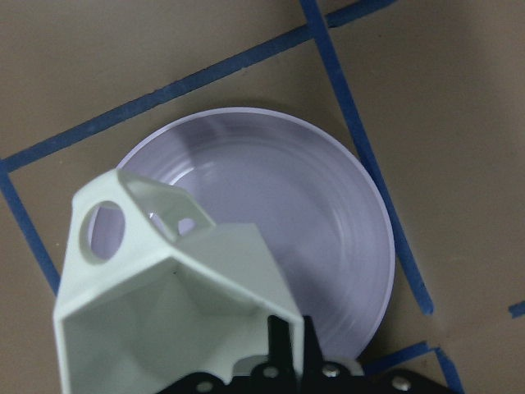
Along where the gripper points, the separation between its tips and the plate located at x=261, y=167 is 85 mm.
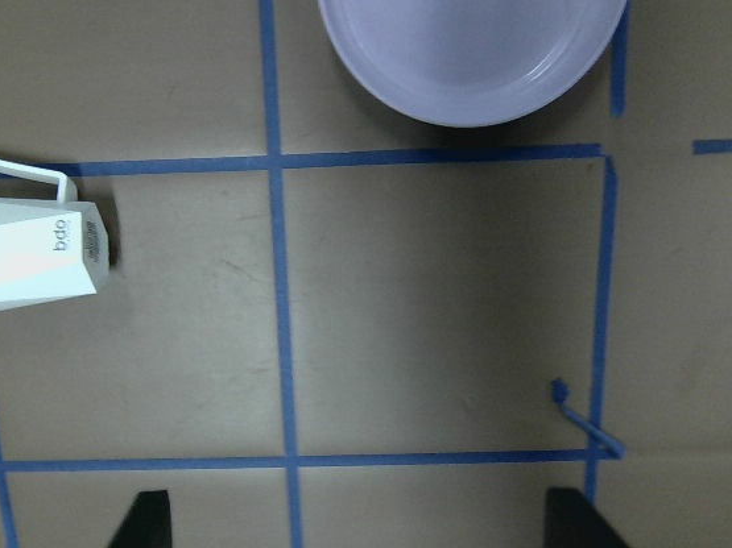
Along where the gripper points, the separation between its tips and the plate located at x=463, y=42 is 274 mm.
